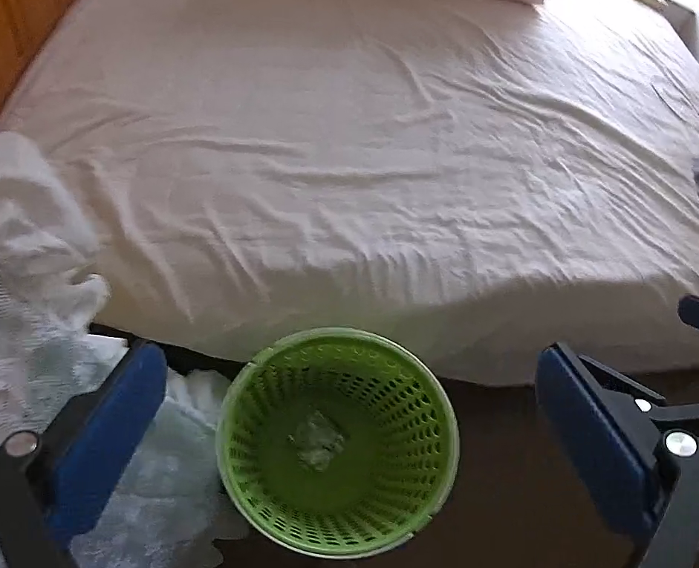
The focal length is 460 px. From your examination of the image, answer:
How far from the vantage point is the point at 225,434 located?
0.47 metres

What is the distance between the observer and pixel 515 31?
3.114 feet

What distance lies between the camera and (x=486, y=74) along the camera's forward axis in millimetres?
844

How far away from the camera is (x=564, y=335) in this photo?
68.3cm

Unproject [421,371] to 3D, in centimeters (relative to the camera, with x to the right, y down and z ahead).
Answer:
(8.4, 10.4, 53.0)

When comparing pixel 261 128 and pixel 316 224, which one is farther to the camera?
pixel 261 128

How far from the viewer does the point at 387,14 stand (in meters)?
0.89

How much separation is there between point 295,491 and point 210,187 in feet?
1.59

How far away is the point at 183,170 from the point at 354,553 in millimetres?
561

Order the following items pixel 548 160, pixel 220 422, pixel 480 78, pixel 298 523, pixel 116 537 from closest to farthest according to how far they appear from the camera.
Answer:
pixel 116 537 → pixel 220 422 → pixel 298 523 → pixel 548 160 → pixel 480 78

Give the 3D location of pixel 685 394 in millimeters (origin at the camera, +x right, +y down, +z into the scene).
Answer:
(1047, 386, 1133)

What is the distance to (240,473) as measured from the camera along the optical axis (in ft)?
1.68

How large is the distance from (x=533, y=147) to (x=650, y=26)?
1051mm

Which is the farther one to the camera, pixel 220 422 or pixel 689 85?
pixel 689 85

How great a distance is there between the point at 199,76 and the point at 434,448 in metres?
0.70

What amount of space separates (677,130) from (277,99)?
985 mm

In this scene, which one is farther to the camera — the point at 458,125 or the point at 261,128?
the point at 458,125

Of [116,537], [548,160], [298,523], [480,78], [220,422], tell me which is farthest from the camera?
[480,78]

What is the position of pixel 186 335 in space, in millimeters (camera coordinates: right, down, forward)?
(-220, 73, 592)

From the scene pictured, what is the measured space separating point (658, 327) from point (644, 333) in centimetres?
3.2

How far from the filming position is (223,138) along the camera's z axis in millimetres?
673

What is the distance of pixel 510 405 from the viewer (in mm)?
1096

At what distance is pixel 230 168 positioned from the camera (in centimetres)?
64.9
